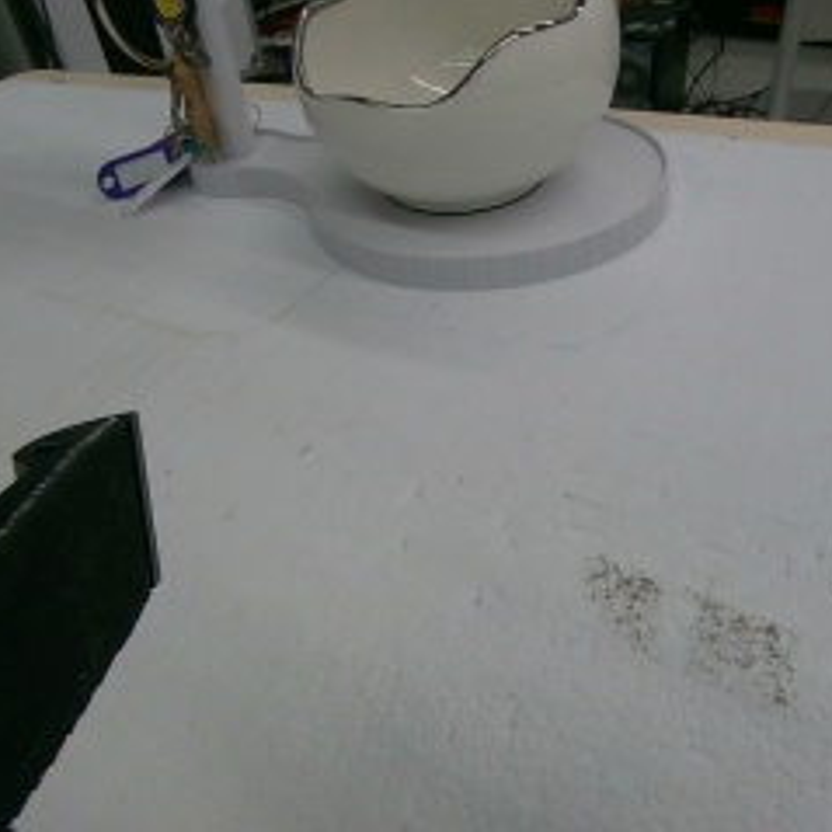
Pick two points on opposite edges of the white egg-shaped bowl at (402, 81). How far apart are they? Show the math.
Real size ≈ 12.1 cm
Opposite edges: (301, 104), (607, 104)
Size in the image = 607 - 301 = 306 px
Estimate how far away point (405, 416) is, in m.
0.249
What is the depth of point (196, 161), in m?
0.403
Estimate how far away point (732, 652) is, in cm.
17.3
